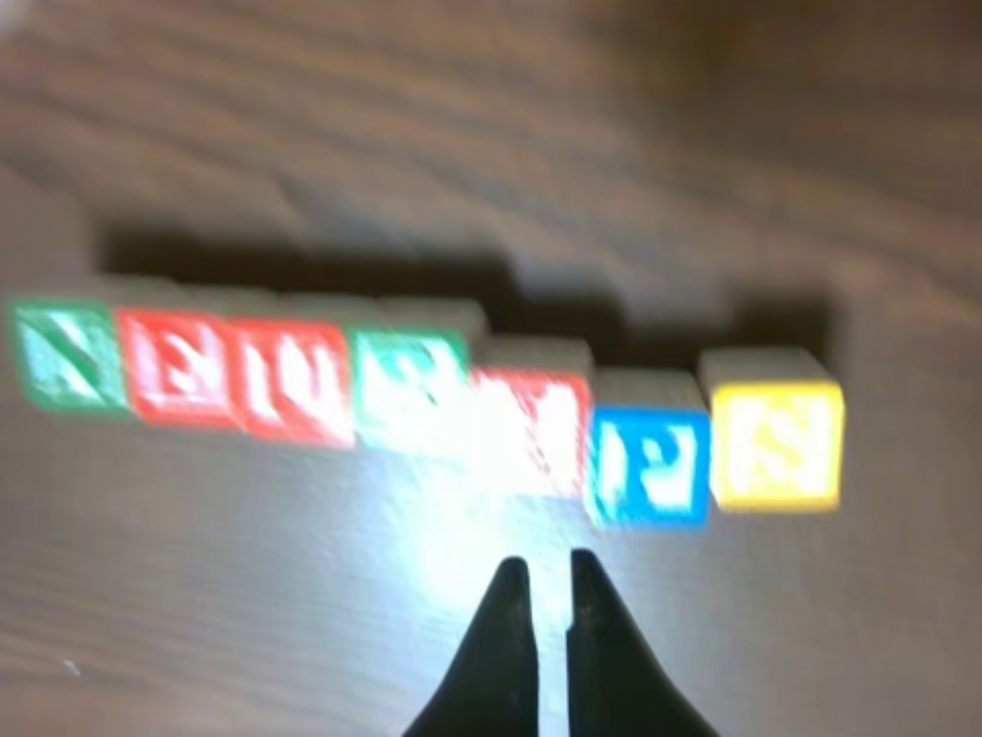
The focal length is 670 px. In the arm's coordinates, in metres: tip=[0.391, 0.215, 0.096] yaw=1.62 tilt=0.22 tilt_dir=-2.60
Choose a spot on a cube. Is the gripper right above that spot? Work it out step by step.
Cube: at (776, 396)
Spot straight below the gripper: (564, 439)
Error right in the picture ≈ 0.050 m
Error up in the picture ≈ 0.014 m
Picture right, in the arm's axes = (cos(yaw), sin(yaw)) = (cos(1.62), sin(1.62)) = (-0.049, 0.999)
Picture up, in the arm's axes = (-sin(yaw), cos(yaw)) = (-0.999, -0.049)
Move = error right · picture right + error up · picture up = 0.050 · (-0.049, 0.999) + 0.014 · (-0.999, -0.049) = (-0.016, 0.049) m
New position = tip + move = (0.391, 0.215) + (-0.016, 0.049) = (0.375, 0.264) m
Distance to move = √((-0.016)² + 0.049²) = 0.052 m
Lined up (within 0.02 m)? 0.052 ≥ 0.02, so no
